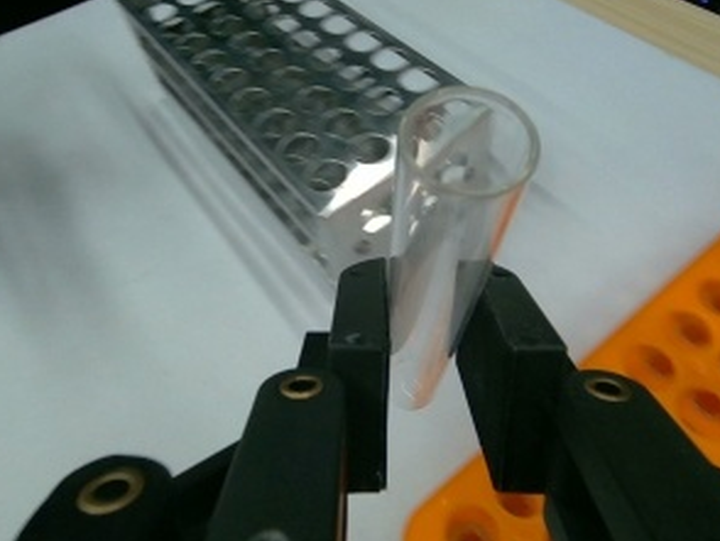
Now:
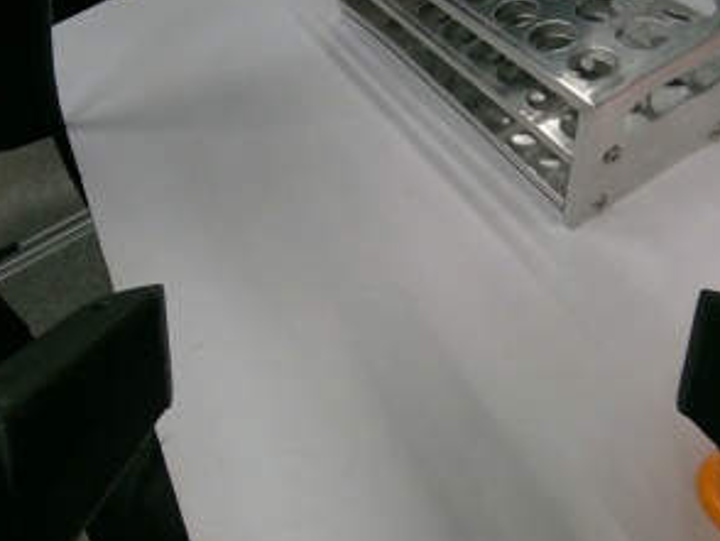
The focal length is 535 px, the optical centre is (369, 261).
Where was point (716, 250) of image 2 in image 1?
hidden
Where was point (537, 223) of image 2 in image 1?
[317, 304]
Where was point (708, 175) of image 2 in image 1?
hidden
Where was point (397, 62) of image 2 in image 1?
[210, 145]
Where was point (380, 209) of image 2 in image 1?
[180, 293]
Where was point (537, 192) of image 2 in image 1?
[320, 273]
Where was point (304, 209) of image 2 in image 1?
[108, 295]
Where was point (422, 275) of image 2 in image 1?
[211, 358]
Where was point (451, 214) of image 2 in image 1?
[244, 296]
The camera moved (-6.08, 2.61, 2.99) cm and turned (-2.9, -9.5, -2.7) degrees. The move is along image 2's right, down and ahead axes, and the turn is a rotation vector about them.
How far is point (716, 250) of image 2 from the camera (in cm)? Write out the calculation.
In image 1: hidden, so can't triangulate
Depth ≈ 22.7 cm
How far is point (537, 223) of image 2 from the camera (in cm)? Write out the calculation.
In image 1: (317, 304)
Lens distortion: small
Without the rotation = (317, 304) rotated by (2.9, 9.5, 2.7) degrees = (405, 276)
Shift in x = 405 - 537 = -132 px
Pixels from centre = 405 - 369 = 36 px
Depth = (focal length * move right - pixels from centre * move ahead) / shift = (535 * (-6.08) - 36 * 2.99) / (-132) = (-3252.8 - 107.64) / (-132) = -3360.44 / (-132) = 25.5 cm
